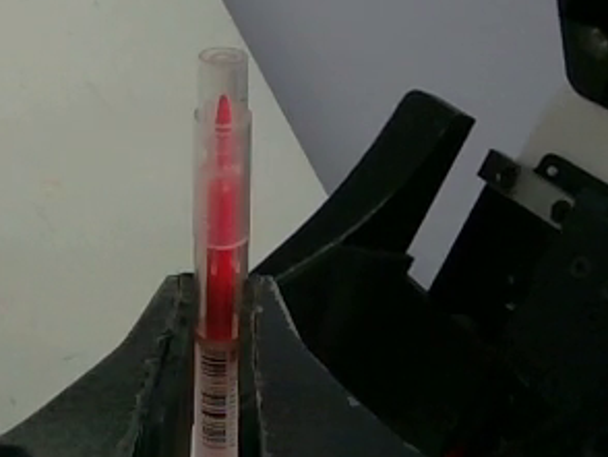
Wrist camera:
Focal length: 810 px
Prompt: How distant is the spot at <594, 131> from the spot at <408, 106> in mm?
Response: 51 mm.

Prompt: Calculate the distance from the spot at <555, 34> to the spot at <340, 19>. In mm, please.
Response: 213 mm.

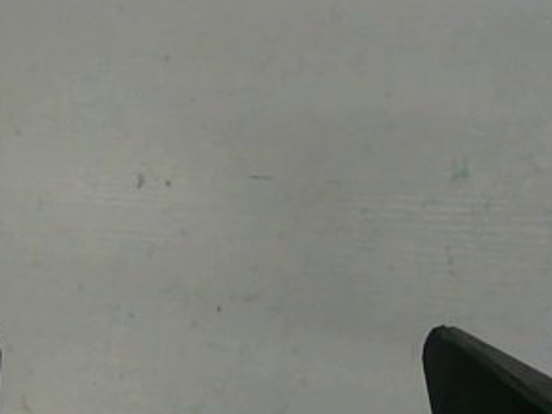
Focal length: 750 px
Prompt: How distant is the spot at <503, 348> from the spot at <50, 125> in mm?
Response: 252 mm.

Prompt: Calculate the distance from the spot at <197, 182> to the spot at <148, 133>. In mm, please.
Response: 38 mm.

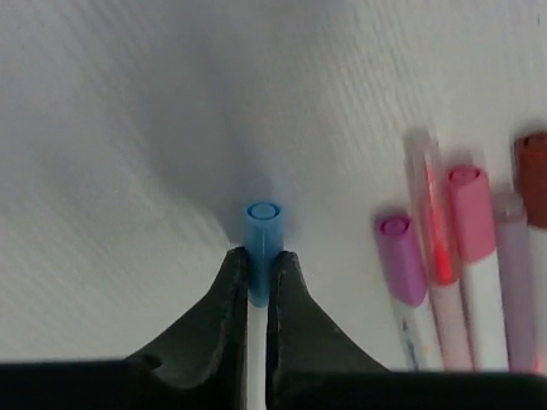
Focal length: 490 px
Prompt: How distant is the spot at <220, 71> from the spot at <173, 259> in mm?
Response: 63 mm.

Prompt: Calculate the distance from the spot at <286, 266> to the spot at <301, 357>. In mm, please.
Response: 54 mm.

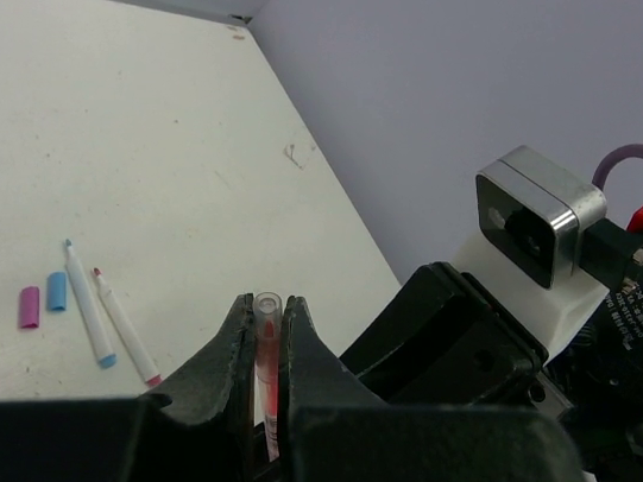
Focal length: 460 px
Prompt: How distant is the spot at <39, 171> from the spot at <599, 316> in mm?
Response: 431 mm.

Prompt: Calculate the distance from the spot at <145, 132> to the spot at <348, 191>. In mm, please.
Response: 415 mm.

